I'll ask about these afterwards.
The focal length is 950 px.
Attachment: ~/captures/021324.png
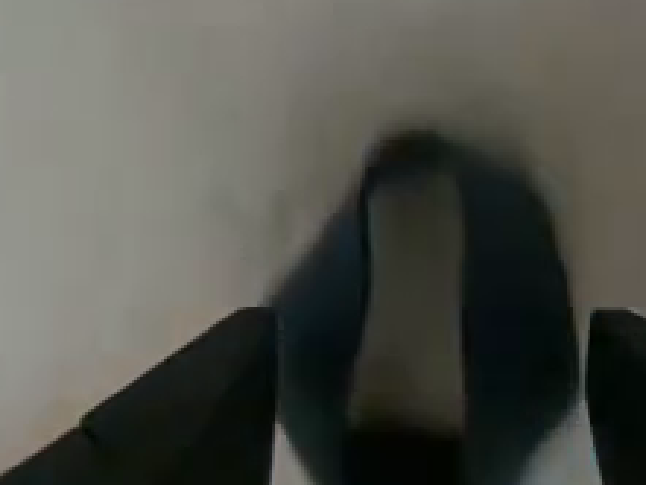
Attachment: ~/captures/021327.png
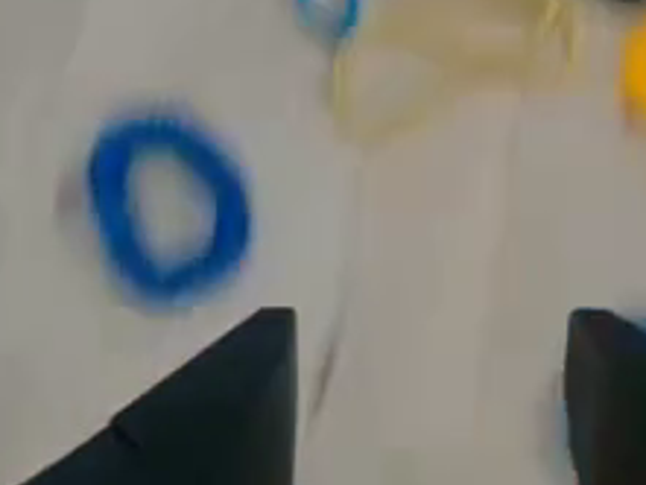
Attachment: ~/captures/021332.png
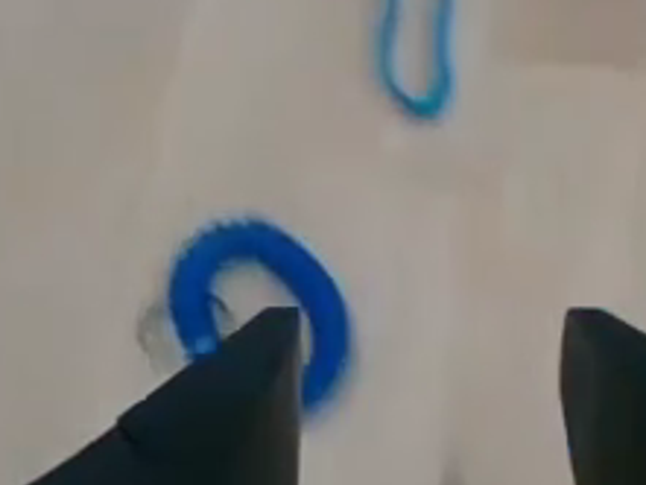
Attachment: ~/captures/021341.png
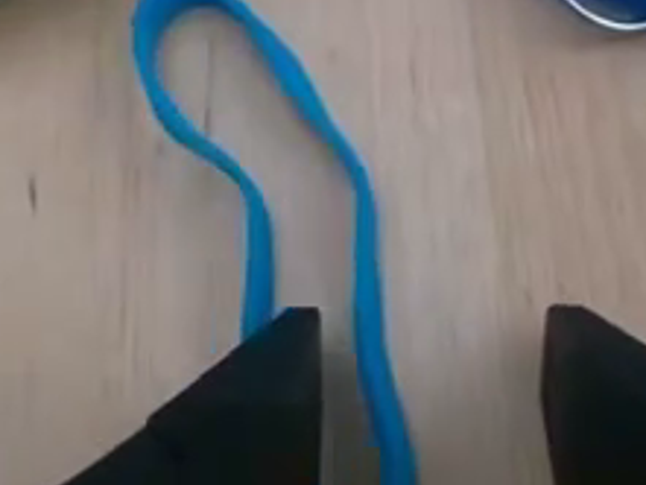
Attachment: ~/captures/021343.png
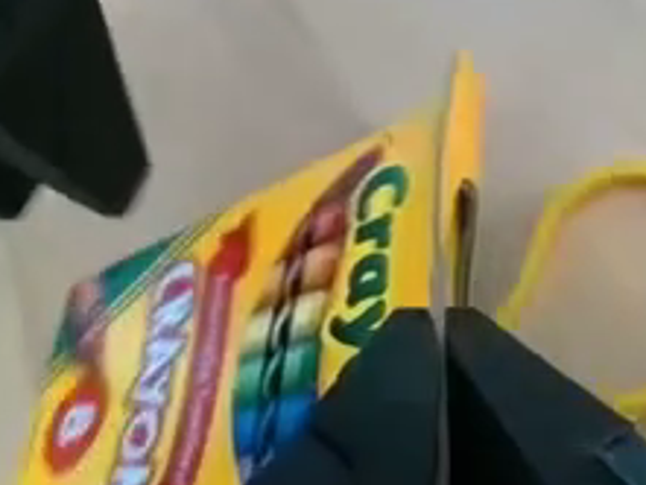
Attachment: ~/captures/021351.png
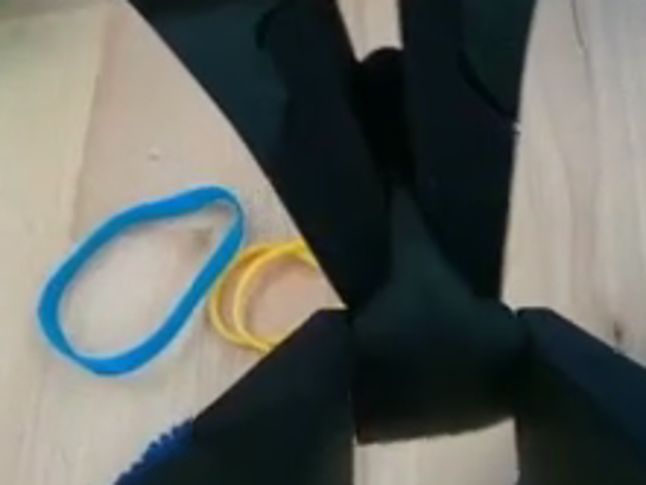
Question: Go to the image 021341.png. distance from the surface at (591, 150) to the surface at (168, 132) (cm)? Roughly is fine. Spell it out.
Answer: Six centimetres

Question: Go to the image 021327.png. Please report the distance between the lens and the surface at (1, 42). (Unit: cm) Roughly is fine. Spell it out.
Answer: Twenty-nine centimetres

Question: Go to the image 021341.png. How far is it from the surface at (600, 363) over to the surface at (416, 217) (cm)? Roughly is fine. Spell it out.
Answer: Four centimetres

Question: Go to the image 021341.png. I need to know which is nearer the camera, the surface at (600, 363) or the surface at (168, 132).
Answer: The surface at (600, 363)

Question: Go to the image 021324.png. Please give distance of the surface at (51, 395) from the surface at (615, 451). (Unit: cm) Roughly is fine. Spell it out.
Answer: Eight centimetres

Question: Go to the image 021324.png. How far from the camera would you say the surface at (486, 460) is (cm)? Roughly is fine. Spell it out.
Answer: Eleven centimetres

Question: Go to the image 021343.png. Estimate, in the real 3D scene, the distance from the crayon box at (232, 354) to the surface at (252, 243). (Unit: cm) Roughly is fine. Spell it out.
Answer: Two centimetres

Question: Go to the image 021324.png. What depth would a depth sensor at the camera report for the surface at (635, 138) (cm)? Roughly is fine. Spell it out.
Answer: Eleven centimetres

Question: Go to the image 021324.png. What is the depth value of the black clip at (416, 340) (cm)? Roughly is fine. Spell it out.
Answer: Ten centimetres

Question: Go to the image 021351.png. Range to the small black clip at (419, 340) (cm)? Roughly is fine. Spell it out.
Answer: Ten centimetres

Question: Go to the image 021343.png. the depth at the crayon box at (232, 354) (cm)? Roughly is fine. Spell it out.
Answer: Fourteen centimetres

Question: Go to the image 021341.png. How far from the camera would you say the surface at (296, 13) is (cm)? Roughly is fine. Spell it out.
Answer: Thirteen centimetres

